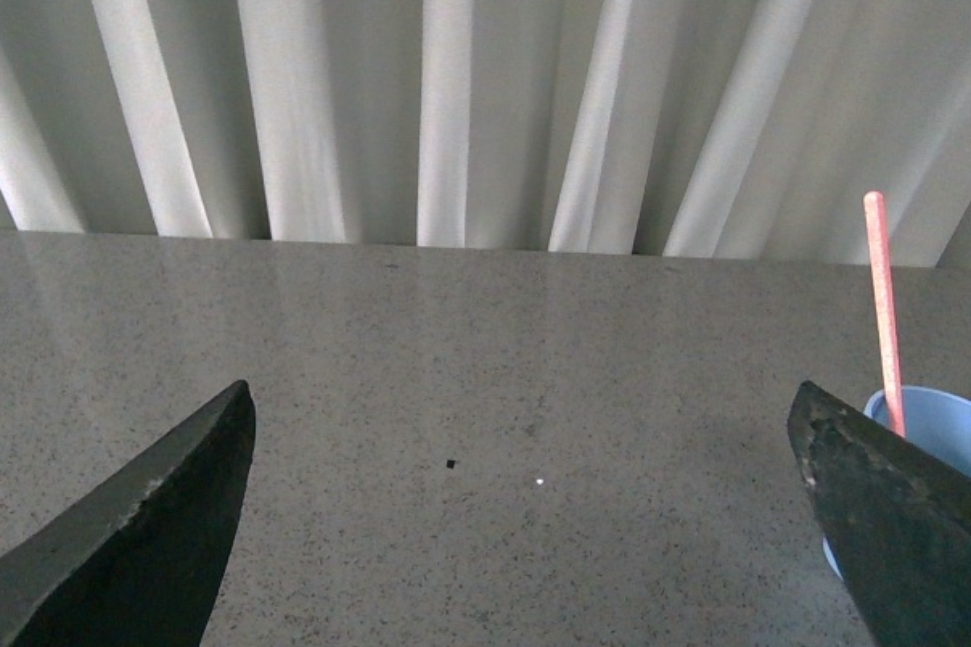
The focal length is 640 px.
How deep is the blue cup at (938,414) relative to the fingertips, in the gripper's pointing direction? About 18.4 cm
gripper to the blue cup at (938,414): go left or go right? Right
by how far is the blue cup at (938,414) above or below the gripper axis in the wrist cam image Down 17.2 cm
